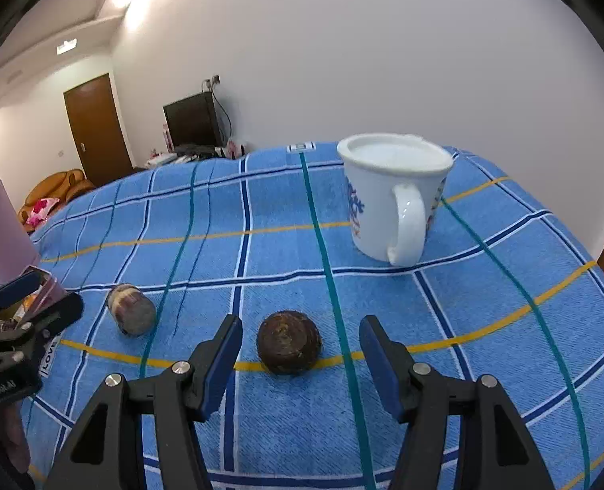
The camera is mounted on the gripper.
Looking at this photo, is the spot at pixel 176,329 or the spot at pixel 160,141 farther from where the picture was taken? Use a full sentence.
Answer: Comparing the spot at pixel 160,141 and the spot at pixel 176,329, the more distant object is the spot at pixel 160,141.
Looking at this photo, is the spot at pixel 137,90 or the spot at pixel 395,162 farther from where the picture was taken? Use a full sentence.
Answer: Comparing the spot at pixel 395,162 and the spot at pixel 137,90, the more distant object is the spot at pixel 137,90.
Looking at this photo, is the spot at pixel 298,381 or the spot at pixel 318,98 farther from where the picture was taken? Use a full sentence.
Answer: Comparing the spot at pixel 318,98 and the spot at pixel 298,381, the more distant object is the spot at pixel 318,98.
